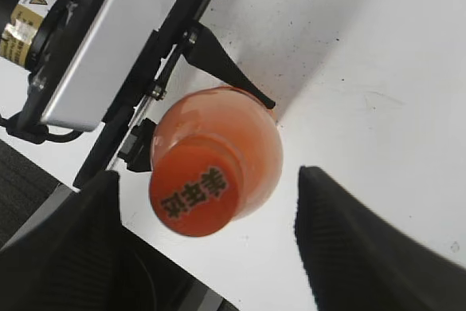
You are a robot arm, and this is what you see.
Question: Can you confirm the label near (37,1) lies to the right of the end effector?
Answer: Nope

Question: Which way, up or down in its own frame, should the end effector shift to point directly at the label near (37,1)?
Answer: Up

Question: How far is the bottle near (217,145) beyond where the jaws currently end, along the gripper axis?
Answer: Around 1.0 cm

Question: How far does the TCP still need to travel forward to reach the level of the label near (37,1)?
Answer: Around 12.0 cm

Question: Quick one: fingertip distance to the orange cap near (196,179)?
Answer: Around 0.8 cm

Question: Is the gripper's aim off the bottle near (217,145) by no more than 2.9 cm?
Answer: Yep

